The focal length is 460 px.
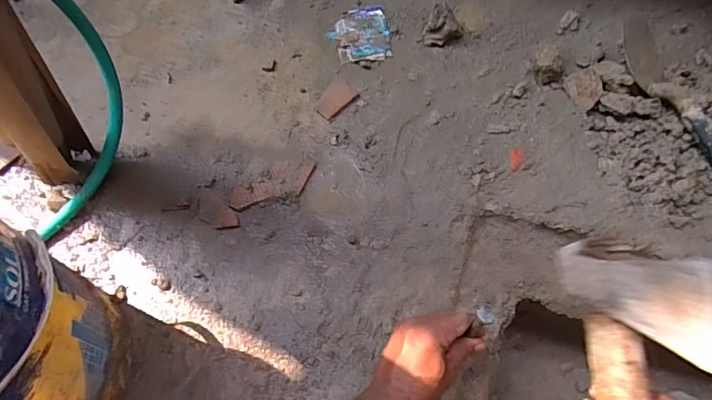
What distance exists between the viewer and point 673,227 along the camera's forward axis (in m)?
0.605

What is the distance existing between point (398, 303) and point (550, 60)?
0.444 meters

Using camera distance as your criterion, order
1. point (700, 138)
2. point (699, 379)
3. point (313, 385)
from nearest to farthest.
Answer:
point (313, 385)
point (700, 138)
point (699, 379)

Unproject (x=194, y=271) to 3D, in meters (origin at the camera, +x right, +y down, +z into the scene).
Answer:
(-0.217, 0.096, 0.614)

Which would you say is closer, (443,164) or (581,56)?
(443,164)

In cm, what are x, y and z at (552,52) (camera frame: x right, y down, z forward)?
(30.8, -23.1, 71.5)

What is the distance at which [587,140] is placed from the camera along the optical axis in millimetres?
679

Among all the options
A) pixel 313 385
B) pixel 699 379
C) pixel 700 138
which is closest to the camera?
pixel 313 385

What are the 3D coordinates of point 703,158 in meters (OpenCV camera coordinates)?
(0.487, -0.058, 0.640)

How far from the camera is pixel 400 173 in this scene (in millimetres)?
669

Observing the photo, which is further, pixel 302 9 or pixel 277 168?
pixel 302 9

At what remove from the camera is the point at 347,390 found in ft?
1.772

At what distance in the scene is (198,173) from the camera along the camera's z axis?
0.681m

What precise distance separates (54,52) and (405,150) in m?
0.638

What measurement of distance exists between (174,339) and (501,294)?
430 millimetres

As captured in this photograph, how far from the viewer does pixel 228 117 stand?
2.403ft

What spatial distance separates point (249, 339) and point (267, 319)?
32 mm

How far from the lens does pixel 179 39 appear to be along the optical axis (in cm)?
80.9

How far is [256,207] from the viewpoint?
0.650 metres

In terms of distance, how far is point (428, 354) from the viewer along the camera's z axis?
44.5 centimetres

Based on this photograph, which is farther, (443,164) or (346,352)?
(443,164)

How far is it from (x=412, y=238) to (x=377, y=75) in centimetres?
29.4

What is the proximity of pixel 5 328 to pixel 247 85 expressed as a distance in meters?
0.506
